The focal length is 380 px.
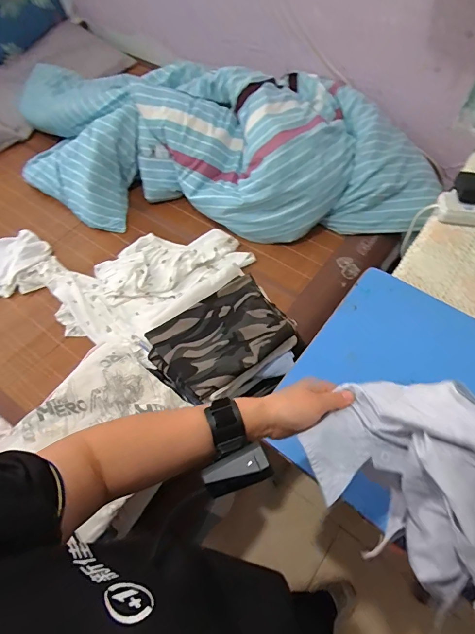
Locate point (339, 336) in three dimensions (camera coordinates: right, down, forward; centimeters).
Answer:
(18.8, 3.6, 69.0)

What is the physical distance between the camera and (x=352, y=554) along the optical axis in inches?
45.06

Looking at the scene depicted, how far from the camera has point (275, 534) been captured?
3.924ft

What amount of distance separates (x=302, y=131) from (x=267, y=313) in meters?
0.67

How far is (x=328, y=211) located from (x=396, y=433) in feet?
3.03

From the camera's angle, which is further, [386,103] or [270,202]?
[386,103]

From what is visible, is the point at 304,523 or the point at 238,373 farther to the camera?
the point at 304,523

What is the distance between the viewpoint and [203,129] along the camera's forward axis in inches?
48.42

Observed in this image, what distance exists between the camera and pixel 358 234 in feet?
4.13

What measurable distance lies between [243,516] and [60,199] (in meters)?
1.29

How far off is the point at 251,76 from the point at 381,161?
1.725 ft

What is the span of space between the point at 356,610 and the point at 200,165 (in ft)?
4.69

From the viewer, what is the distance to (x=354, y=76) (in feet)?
4.64

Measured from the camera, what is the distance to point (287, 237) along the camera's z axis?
4.039ft

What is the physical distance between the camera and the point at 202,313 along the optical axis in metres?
0.79

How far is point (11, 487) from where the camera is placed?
0.876 ft

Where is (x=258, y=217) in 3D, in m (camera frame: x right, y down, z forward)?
(0.067, -0.319, 1.199)

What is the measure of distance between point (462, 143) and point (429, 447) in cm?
132.2

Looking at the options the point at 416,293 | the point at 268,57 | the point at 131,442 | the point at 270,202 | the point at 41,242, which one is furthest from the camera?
the point at 268,57

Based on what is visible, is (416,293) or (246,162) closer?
(416,293)

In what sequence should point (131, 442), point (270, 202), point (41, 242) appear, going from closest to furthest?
1. point (131, 442)
2. point (270, 202)
3. point (41, 242)

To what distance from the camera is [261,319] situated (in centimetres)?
78.3

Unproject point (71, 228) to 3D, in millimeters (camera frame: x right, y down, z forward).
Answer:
(-610, -323, 1376)
